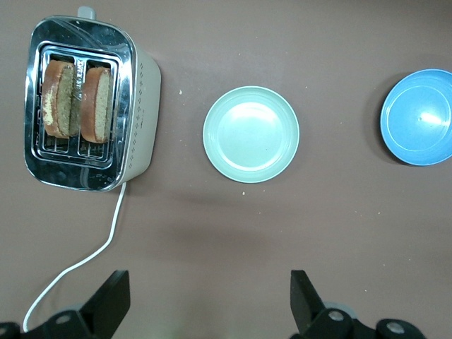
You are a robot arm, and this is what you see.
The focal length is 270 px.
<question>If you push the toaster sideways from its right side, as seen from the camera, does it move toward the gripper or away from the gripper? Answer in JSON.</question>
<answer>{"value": "away from the gripper"}</answer>
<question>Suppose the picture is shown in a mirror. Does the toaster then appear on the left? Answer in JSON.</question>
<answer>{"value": "no"}</answer>
